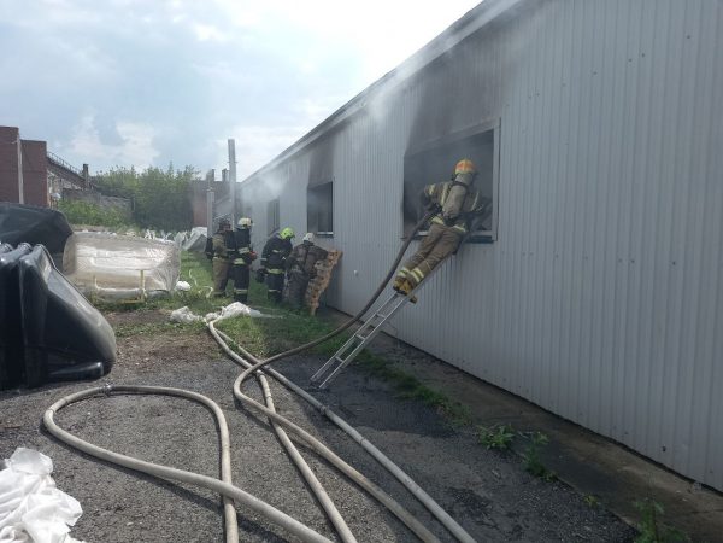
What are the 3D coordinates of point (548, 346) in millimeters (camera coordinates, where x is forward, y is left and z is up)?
(4156, -1549, -622)

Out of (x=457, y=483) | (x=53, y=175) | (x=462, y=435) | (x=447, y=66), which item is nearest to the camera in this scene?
(x=457, y=483)

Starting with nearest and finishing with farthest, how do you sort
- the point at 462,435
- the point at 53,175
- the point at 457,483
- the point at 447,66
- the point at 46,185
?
the point at 457,483 < the point at 462,435 < the point at 447,66 < the point at 46,185 < the point at 53,175

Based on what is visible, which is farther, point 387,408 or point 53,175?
point 53,175

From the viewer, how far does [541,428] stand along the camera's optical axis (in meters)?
3.86

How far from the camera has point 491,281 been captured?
4.96 meters

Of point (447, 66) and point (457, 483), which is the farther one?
point (447, 66)

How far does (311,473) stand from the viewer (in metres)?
2.96

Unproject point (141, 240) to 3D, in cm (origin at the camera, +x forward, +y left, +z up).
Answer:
(988, 432, 60)

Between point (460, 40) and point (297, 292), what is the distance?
5808mm

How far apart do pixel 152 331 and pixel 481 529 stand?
603 centimetres

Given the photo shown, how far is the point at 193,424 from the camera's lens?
392cm

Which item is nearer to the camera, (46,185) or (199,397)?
(199,397)

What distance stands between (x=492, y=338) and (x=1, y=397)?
4516 millimetres

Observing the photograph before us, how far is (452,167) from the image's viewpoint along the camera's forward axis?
6711 mm

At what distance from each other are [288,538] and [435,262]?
3227 mm

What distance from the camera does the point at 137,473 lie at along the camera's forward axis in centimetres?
306

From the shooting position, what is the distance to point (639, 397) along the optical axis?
131 inches

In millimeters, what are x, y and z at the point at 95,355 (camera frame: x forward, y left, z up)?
(5070, 2679, -844)

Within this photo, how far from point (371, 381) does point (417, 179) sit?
2919 millimetres

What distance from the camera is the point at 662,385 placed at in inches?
124

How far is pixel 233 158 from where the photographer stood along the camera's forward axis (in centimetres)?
1878

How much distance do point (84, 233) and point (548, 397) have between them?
872 cm
